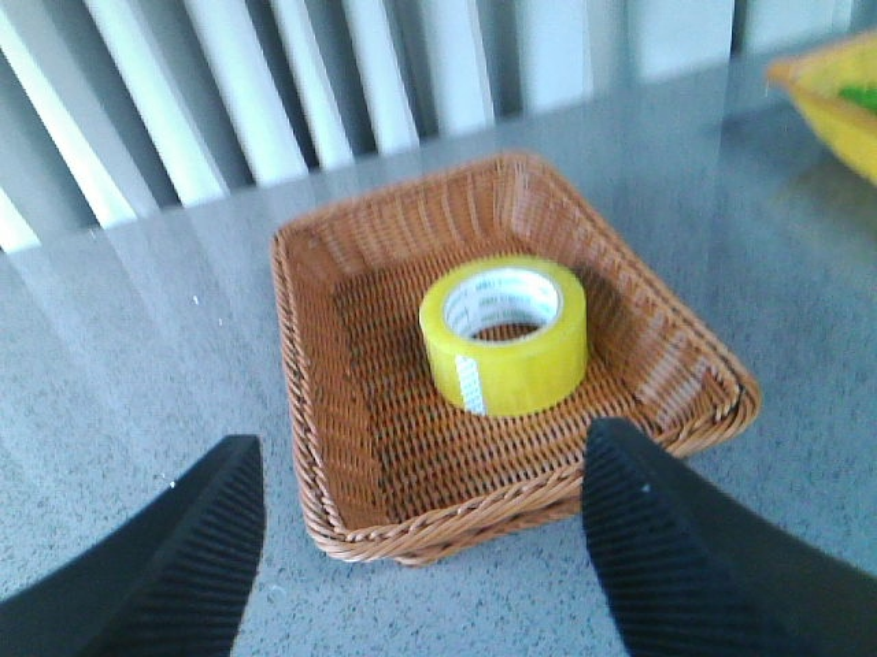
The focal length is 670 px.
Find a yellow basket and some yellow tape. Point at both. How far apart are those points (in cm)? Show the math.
Yellow basket: at (814, 75), depth ≈ 64.8 cm
Yellow tape: at (513, 377), depth ≈ 41.1 cm
Difference in the image plane ≈ 40.8 cm
Depth difference = 64.8 - 41.1 = 23.7 cm
Straight-line distance = √(difference in the image plane² + depth difference²) = √(40.8² + 23.7²) = 47.2 cm
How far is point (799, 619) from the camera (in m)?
0.06
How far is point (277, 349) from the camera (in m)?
0.54
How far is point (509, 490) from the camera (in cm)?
32.4
